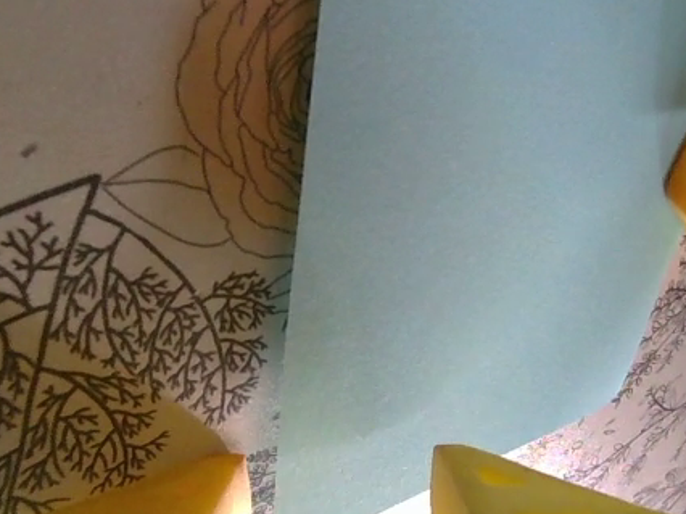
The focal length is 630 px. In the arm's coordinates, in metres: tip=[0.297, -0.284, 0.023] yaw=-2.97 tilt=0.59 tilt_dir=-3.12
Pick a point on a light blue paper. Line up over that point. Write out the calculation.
Light blue paper: pixel (533, 23)
Going straight down, the gripper lands at: (315, 448)
Offset right in the image: about 0.035 m
Offset up in the image: about 0.061 m
Image right, in the arm's axes = (cos(yaw), sin(yaw)) = (cos(-2.97), sin(-2.97)) = (-0.985, -0.171)
Image up, in the arm's axes = (-sin(yaw), cos(yaw)) = (0.171, -0.985)
Move = offset right * image right + offset up * image up = 0.035 * (-0.985, -0.171) + 0.061 * (0.171, -0.985) = (-0.024, -0.066) m
Goal = tip + move = (0.297, -0.284) + (-0.024, -0.066) = (0.273, -0.350) m
Distance to move = sqrt((-0.024)^2 + (-0.066)^2) = 0.070 m
Lined up already (within 0.02 m)? 0.070 >= 0.02, so no
